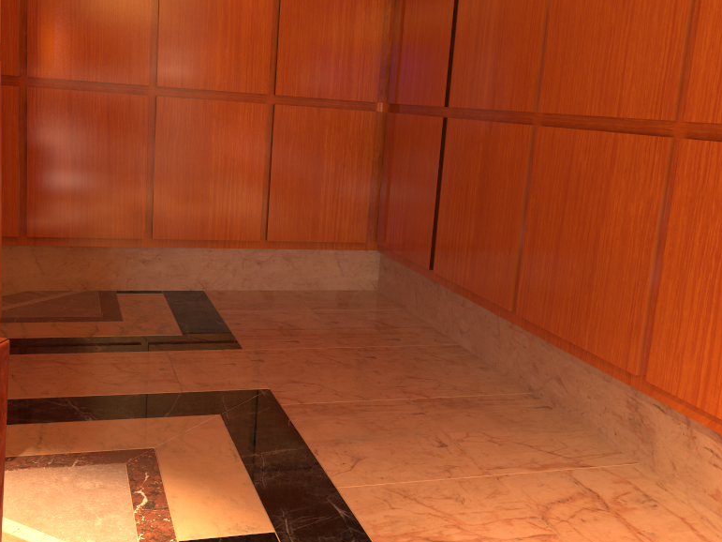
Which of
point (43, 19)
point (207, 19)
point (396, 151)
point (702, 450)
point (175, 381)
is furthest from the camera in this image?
point (396, 151)

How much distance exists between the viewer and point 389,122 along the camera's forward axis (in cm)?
465

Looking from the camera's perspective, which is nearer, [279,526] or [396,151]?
[279,526]

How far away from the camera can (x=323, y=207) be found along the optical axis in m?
4.68

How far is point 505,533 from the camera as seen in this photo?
86.6 inches

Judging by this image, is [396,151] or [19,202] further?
[396,151]

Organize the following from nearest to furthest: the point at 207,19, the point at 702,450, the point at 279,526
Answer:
the point at 279,526, the point at 702,450, the point at 207,19

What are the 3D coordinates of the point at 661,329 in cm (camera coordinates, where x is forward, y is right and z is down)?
(255, 91, 18)

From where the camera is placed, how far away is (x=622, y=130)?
2.76 m

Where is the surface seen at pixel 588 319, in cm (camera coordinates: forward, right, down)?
(290, 79, 17)

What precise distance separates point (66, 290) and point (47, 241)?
283mm

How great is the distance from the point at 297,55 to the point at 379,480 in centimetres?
271

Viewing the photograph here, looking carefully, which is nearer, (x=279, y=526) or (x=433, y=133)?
(x=279, y=526)

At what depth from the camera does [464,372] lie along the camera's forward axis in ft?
11.5

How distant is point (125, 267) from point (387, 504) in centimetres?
261

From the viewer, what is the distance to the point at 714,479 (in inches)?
95.4

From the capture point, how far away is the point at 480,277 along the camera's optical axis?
3.63 meters

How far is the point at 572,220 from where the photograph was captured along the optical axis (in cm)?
299

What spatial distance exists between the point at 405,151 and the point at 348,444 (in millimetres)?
2137

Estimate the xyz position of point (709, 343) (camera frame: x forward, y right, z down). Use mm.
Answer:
(2371, 980, 204)

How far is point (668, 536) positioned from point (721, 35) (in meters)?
1.38

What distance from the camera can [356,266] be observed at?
4.88 meters

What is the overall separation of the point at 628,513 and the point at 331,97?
2885 mm
